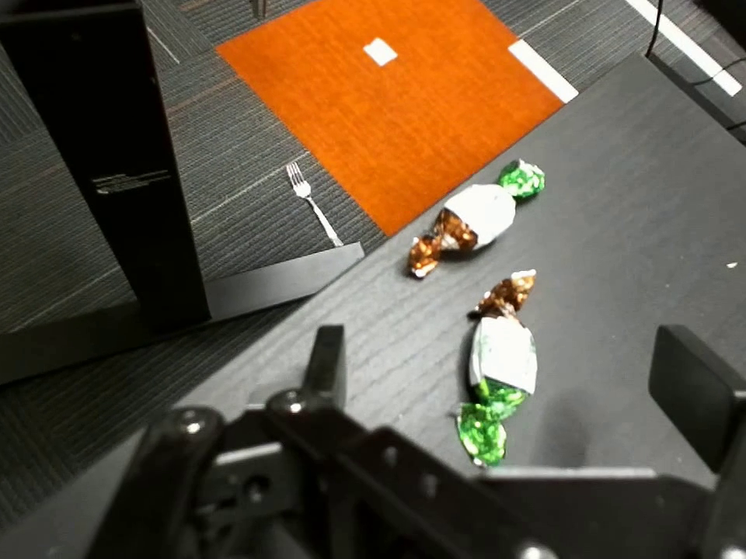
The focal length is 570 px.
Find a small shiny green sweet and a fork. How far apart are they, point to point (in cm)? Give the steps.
Small shiny green sweet: at (521, 177), depth ≈ 21.4 cm
Fork: at (301, 185), depth ≈ 106.8 cm
Difference in the image plane ≈ 25.7 cm
Depth difference = 106.8 − 21.4 = 85.4 cm
Distance = √(difference in the image plane² + depth difference²) = √(25.7² + 85.4²) = 89.2 cm
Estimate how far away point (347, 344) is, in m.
0.18
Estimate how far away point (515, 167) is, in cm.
21.1
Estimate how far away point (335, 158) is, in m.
1.11
